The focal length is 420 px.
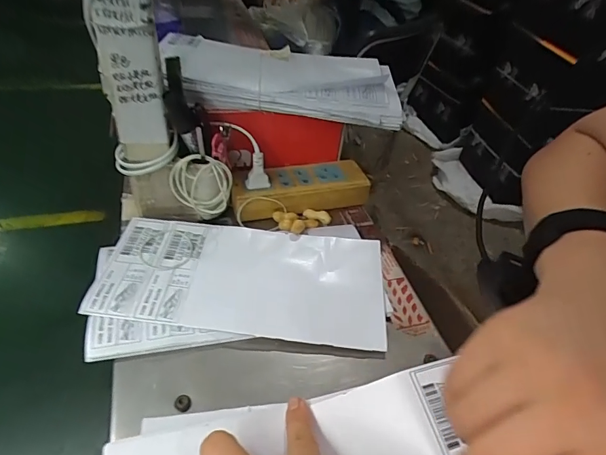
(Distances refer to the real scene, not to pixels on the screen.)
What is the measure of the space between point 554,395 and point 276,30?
1056mm

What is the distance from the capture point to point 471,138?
5.969 ft

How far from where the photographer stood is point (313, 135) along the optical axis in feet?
1.55

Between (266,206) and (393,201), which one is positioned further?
(393,201)

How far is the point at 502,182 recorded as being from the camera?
160.4 centimetres

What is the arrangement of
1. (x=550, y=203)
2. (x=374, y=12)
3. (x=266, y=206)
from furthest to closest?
(x=374, y=12) → (x=266, y=206) → (x=550, y=203)

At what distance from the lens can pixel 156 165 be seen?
1.290 feet

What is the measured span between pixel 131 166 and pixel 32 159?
1.629 ft

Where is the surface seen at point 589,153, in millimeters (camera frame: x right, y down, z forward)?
(211, -55, 308)

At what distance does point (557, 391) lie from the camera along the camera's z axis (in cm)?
16.1

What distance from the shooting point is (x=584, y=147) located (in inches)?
12.34

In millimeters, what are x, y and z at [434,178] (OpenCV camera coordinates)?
(562, -210, 1798)

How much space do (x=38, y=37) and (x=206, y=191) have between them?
1.326ft

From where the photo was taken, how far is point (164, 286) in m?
0.36

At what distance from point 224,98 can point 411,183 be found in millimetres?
1409

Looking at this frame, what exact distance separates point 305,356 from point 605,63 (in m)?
1.44

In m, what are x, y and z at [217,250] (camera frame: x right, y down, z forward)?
(-0.081, 0.021, 0.398)

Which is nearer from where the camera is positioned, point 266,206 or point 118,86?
point 118,86

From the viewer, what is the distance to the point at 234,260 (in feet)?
1.32

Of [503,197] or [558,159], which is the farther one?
[503,197]

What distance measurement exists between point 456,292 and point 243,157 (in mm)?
1170

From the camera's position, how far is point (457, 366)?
20.1 cm

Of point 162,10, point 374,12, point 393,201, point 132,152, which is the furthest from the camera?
point 393,201
